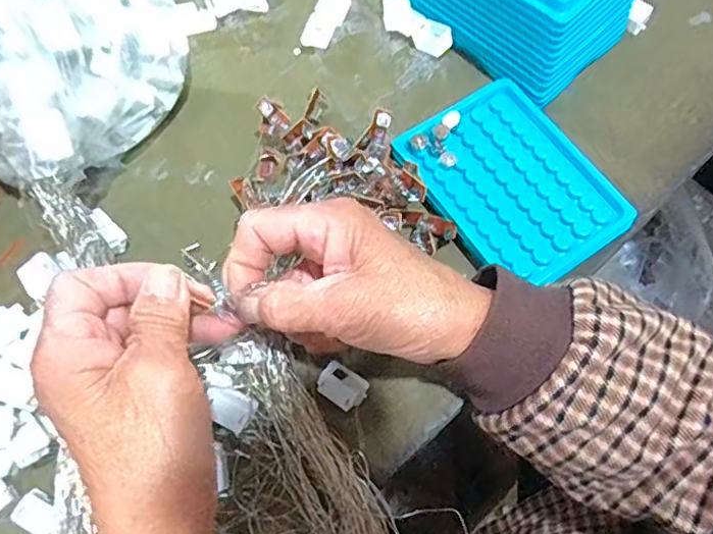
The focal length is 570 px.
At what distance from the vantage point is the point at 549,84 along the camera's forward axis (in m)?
0.379

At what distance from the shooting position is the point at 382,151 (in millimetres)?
377

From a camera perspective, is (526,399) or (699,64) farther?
(699,64)

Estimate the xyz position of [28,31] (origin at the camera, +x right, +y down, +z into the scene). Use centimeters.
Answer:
(-17.8, -12.8, 35.4)

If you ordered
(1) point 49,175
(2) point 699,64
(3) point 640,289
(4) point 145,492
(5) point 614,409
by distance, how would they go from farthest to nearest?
(3) point 640,289 > (2) point 699,64 > (1) point 49,175 > (5) point 614,409 > (4) point 145,492

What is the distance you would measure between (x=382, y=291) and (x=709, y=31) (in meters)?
0.346

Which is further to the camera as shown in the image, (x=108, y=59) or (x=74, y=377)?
(x=108, y=59)

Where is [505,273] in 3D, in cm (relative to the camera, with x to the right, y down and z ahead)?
(7.7, 0.4, 28.8)

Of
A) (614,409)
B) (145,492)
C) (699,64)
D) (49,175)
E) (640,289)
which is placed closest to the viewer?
(145,492)

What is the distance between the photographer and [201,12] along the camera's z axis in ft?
1.504

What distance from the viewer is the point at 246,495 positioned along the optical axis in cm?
31.0

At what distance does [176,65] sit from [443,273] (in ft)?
0.807

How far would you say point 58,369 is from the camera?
0.230m

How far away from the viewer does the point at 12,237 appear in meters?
0.409

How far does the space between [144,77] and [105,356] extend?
8.67 inches

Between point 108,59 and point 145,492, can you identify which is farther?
point 108,59

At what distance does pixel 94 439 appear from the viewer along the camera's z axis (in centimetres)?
22.3

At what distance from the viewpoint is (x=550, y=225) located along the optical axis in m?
0.347

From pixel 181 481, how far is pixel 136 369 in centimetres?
4.8

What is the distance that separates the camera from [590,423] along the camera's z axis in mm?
263

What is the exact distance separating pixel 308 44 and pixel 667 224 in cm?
74.3

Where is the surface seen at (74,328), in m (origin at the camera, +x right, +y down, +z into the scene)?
(-0.110, 0.026, 0.240)

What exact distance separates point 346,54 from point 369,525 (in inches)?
12.70
